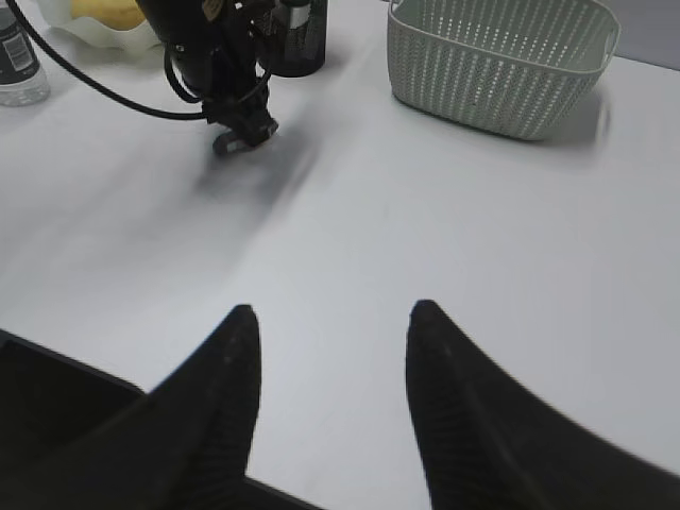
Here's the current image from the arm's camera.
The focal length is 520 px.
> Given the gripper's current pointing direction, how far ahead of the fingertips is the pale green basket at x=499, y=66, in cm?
About 35.5 cm
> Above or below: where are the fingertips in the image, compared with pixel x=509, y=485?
Above
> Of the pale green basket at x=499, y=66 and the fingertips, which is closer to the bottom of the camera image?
The fingertips
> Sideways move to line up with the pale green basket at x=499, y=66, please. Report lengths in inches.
Right by 5.6 in
